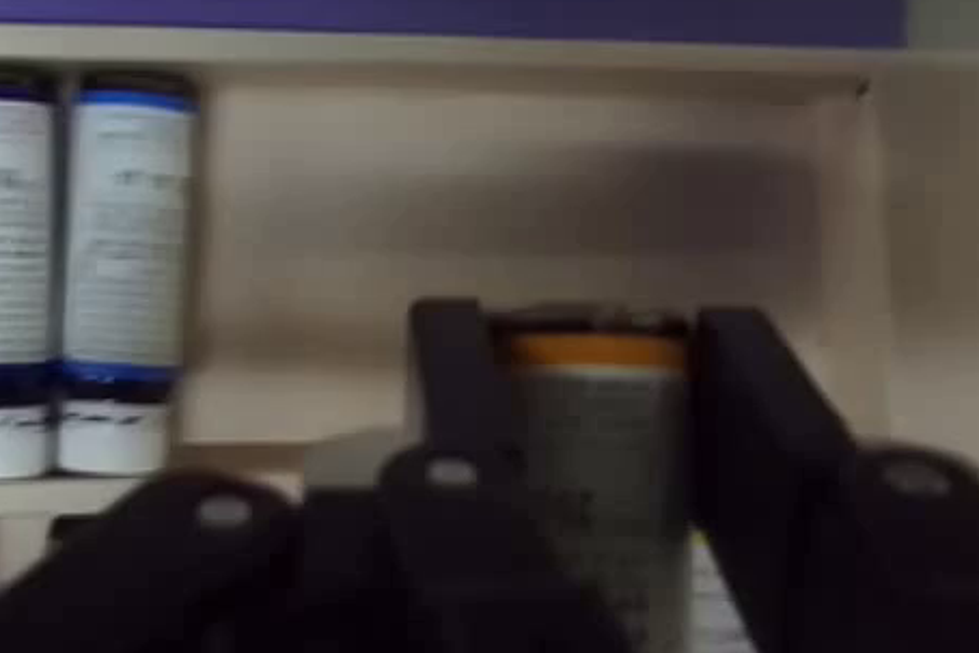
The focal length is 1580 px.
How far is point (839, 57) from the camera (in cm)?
33.8
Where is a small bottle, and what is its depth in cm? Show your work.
Location: (136, 104)
Edge pixels: (113, 475), (136, 72)
Apparent span = √((136 - 113)² + (475 - 72)²) = 404 px
Physical span ≈ 7.9 cm
Depth = focal length × physical span / apparent span = 1580 × 7.9 / 404 = 30.9 cm
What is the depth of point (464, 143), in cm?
34.2
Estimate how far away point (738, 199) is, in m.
0.355
